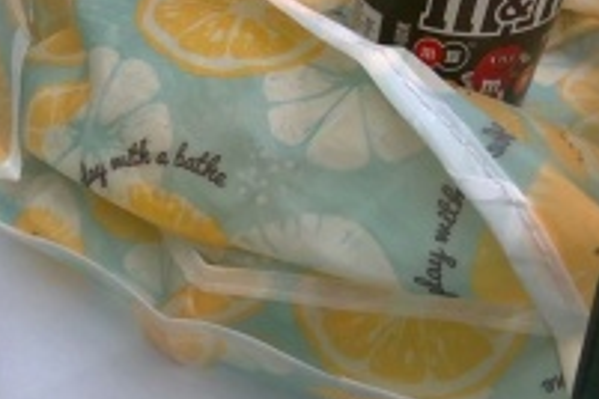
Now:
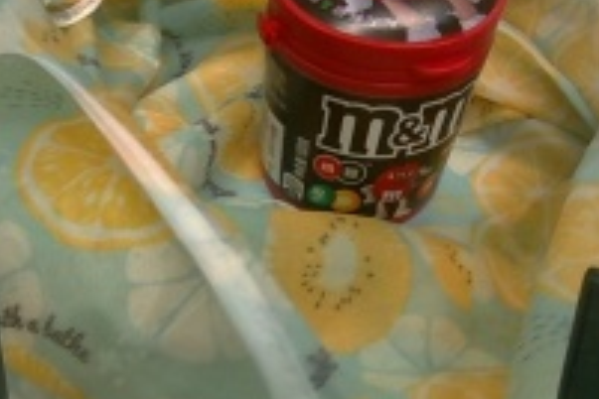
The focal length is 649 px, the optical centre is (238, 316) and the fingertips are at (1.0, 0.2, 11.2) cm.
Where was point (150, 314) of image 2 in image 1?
[294, 126]
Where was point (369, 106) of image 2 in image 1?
out of view
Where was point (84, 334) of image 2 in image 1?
[220, 157]
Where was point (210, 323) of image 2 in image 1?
[362, 124]
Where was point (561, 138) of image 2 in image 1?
out of view
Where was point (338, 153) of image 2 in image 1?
[441, 33]
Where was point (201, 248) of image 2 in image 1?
[354, 48]
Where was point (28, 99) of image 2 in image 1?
out of view
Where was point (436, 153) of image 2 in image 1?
[538, 36]
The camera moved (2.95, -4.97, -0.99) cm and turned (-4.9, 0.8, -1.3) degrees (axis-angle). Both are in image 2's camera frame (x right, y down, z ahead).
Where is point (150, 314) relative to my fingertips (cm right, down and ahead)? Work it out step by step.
In image 1: (294, 126)
Lens distortion: small
With the camera's turn undone = (294, 126) rotated by (4.9, -0.8, 1.3) degrees = (291, 66)
Shift in y = 66 - 314 = -248 px
Pixels from centre = 66 - 316 = -250 px
Depth = (focal length * move down - pixels from centre * move ahead) / shift = (649 * (-4.97) - (-250) * (-0.99)) / (-248) = (-3225.53 - 247.5) / (-248) = -3473.03 / (-248) = 14.0 cm
Right of the camera = (x - centre x) * depth / focal length = (150 - 238) * 14.0 / 649 = -1.9 cm
Down from the camera = (y - centre y) * depth / focal length = (314 - 316) * 14.0 / 649 = 0.0 cm
Offset = (right, down, depth) - fingertips = (-1.9, 0.0, 14.0) - (1.0, 0.2, 11.2) = (-2.9, -0.2, 2.8) cm
Would closing now pinch that exact spot? no
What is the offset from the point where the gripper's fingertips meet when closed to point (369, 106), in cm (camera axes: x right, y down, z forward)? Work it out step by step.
In image 1: out of view, so can't triangulate
Depth by eye ≈ 17.7 cm
Right of the camera = (x - centre x) * depth / focal length = (369 - 238) * 17.7 / 649 = 3.6 cm
Down from the camera = (y - centre y) * depth / focal length = (106 - 316) * 17.7 / 649 = -5.7 cm
Offset = (right, down, depth) - fingertips = (3.6, -5.7, 17.7) - (1.0, 0.2, 11.2) = (2.6, -5.9, 6.5) cm
Would closing now pinch that exact spot? no
